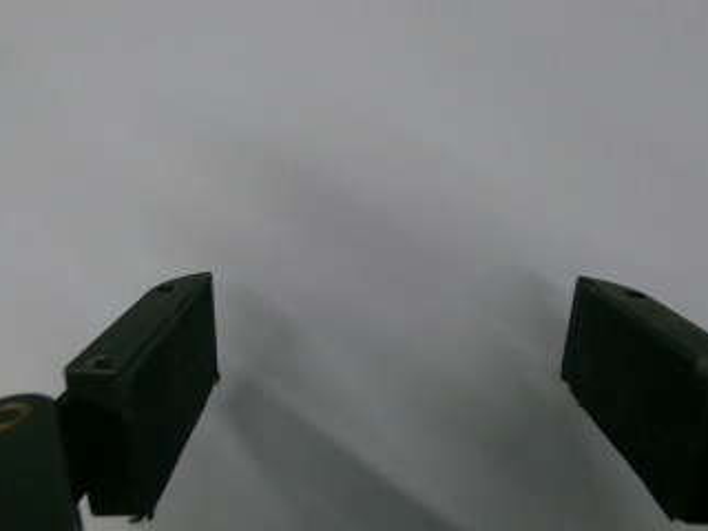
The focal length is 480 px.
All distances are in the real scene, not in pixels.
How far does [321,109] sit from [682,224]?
103 mm

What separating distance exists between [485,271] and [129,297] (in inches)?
3.46

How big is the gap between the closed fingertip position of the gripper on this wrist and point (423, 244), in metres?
0.020

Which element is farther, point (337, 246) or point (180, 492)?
point (337, 246)

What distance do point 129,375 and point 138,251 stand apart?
6.9 cm

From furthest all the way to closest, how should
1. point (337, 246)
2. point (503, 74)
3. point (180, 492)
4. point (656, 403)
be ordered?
point (503, 74), point (337, 246), point (180, 492), point (656, 403)

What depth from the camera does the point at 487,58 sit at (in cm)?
14.9

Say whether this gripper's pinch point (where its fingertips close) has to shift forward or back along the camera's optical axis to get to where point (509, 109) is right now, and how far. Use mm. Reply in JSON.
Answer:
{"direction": "forward", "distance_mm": 29}

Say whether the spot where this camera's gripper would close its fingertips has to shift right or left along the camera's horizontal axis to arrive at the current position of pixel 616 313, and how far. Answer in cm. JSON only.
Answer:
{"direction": "right", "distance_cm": 3.6}

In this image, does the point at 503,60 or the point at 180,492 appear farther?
the point at 503,60

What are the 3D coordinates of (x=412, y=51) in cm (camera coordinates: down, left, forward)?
(-6.6, -1.8, 14.9)

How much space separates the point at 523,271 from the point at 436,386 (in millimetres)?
37

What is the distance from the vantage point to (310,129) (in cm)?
13.6

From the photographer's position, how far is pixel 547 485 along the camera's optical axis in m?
0.102

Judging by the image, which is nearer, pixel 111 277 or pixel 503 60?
pixel 111 277

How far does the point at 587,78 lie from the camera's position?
0.147 meters

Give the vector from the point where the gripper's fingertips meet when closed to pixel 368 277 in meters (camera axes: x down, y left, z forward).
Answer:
(-0.003, 0.003, 0.007)

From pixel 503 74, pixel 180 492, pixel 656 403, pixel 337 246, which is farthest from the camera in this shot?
pixel 503 74

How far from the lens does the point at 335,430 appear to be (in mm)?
105

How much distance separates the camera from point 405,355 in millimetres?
112

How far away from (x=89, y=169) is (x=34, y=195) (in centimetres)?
1.6

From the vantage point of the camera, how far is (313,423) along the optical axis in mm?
106

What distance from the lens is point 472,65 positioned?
0.485 feet

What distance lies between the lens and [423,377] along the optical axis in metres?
0.110

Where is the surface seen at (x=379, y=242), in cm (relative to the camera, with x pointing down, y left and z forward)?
(-0.6, -0.6, 12.3)

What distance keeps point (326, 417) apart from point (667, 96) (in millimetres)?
136

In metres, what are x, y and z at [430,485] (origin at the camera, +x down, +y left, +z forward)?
(0.046, -0.016, 0.102)
